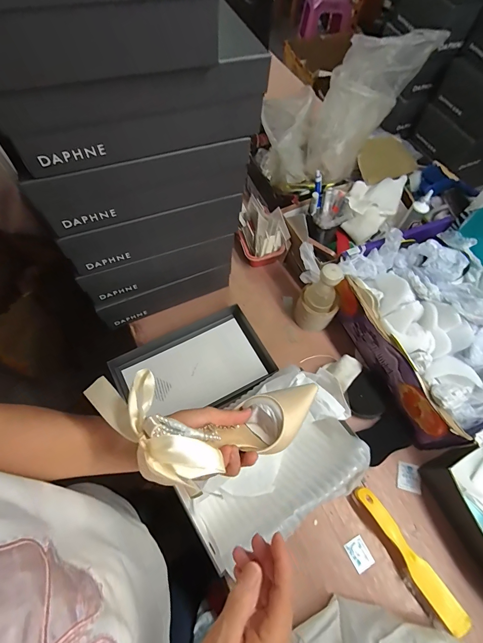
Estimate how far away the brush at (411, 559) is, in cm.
52.4
